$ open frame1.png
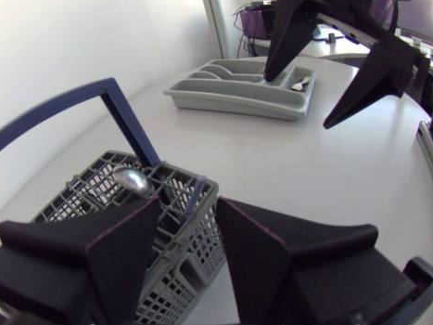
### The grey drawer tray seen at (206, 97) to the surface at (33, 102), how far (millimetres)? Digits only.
485

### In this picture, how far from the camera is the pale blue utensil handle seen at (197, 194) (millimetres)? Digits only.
145

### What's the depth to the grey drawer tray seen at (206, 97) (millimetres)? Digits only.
463

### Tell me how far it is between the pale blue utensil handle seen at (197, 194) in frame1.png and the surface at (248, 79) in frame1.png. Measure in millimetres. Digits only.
541

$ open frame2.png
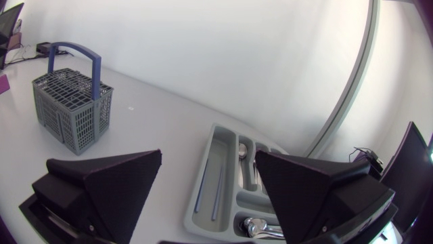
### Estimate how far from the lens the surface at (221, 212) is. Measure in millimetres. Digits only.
276

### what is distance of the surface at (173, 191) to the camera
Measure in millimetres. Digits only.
291

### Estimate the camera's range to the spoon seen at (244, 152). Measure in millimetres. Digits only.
489

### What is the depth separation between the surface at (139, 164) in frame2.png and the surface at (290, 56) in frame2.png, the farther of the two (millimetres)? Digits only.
578

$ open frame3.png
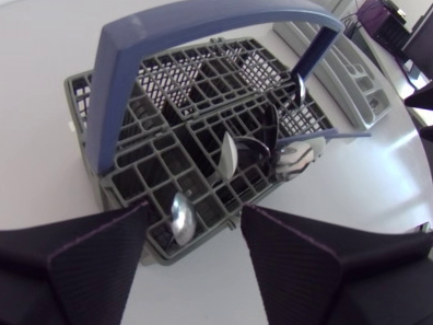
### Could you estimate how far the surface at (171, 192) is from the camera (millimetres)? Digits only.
141

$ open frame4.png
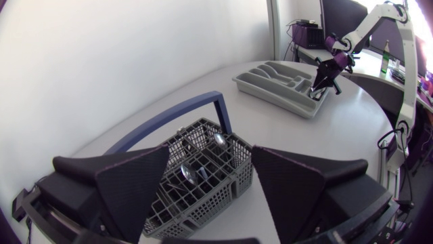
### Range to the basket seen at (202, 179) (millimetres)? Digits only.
213

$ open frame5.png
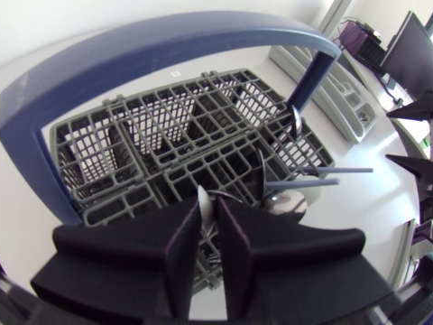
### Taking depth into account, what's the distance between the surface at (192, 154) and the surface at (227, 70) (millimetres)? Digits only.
338

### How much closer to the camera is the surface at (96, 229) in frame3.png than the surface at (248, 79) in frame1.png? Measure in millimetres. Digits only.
538

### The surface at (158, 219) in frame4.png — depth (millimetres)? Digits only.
168

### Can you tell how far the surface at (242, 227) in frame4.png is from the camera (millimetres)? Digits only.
226

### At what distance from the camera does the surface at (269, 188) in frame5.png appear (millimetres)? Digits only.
144

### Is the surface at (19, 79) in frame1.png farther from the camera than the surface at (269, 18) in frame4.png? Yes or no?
No.

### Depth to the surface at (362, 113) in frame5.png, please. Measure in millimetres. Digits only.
523

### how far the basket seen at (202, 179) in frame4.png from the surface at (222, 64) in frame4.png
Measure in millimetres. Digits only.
827

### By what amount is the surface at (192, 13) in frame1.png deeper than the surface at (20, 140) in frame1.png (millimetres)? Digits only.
575

